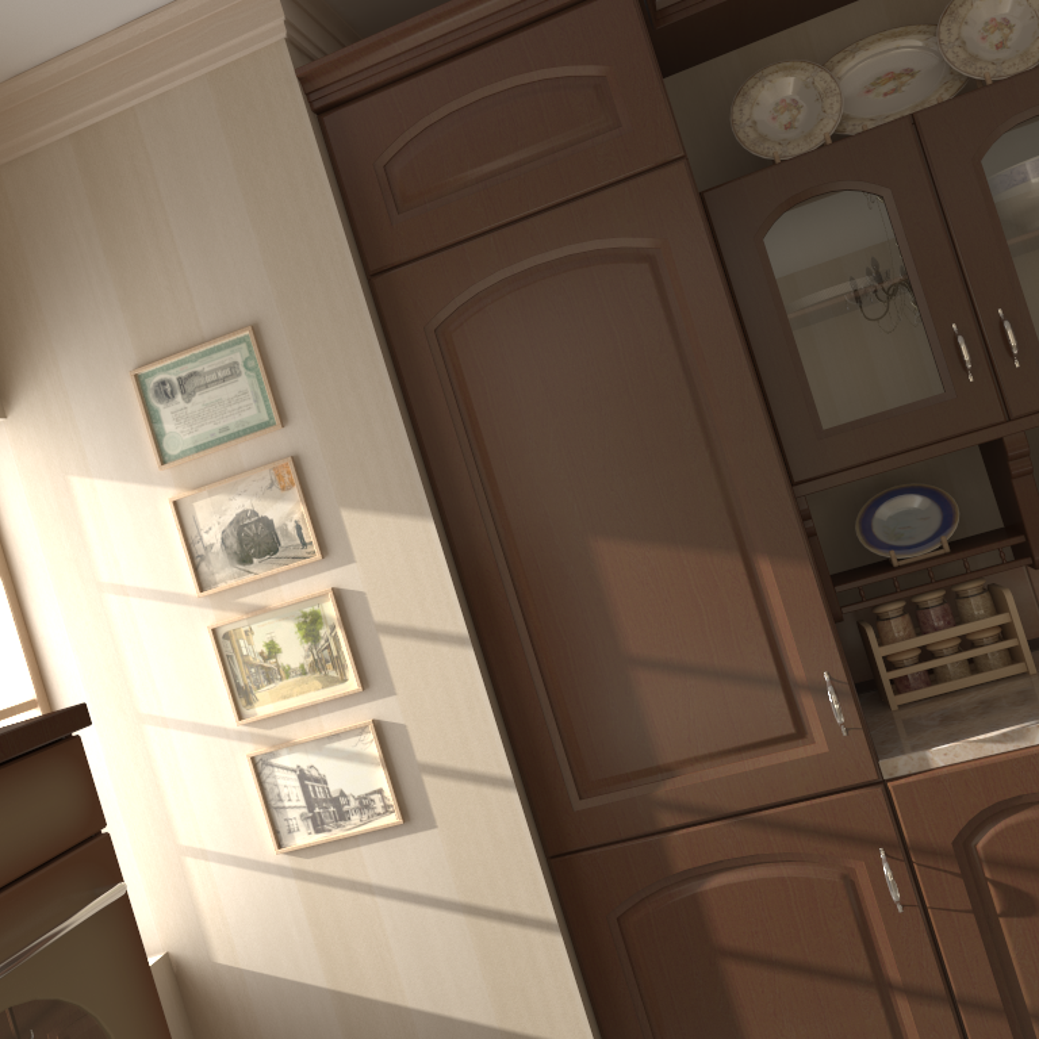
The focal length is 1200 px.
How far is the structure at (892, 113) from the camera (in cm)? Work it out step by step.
Edge pixels: (852, 120), (944, 89)
Physical span: about 19.4 cm
Span in pixels = sqrt((944 - 852)^2 + (120 - 89)^2) = 97 px
Depth = focal length * physical span / span in pixels = 1200 * 19.4 / 97 = 240.0 cm
